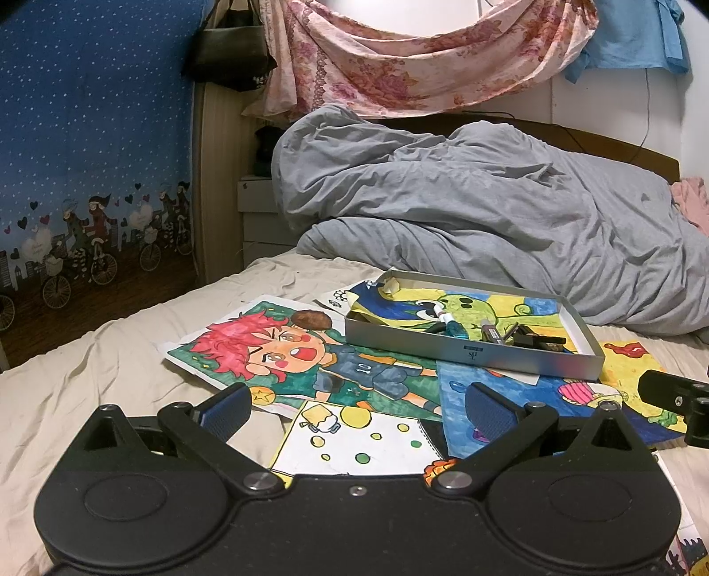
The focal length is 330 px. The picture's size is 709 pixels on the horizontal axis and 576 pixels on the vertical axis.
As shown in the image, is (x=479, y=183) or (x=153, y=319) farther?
(x=479, y=183)

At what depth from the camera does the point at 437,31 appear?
3.296 ft

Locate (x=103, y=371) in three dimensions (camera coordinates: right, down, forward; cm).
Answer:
(-30.4, 8.0, 30.2)

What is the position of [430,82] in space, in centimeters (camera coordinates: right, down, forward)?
(29.0, -89.3, 110.3)

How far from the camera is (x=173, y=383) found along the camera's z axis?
1.018 ft

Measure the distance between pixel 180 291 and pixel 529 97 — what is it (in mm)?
1684

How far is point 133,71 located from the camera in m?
0.653

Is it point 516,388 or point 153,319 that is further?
point 153,319

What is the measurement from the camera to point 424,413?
30.4 centimetres

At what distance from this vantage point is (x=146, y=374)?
31.3cm

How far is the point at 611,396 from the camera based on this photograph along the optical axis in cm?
30.0

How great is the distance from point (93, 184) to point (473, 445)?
40.57 inches

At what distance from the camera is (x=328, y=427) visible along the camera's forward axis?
27.6 cm

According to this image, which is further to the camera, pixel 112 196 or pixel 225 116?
pixel 225 116

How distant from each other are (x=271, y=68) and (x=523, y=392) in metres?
1.317

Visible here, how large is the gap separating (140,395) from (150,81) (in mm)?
1051

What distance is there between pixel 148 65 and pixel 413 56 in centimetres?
97.3

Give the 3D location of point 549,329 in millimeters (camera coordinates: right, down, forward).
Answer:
(310, 43, 477)

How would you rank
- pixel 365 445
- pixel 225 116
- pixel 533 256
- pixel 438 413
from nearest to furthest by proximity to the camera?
pixel 365 445 < pixel 438 413 < pixel 533 256 < pixel 225 116

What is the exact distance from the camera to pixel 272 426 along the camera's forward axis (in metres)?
0.275

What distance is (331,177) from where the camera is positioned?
862mm

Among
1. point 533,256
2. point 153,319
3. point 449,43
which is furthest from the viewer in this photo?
point 449,43

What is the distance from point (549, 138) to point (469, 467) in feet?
4.978
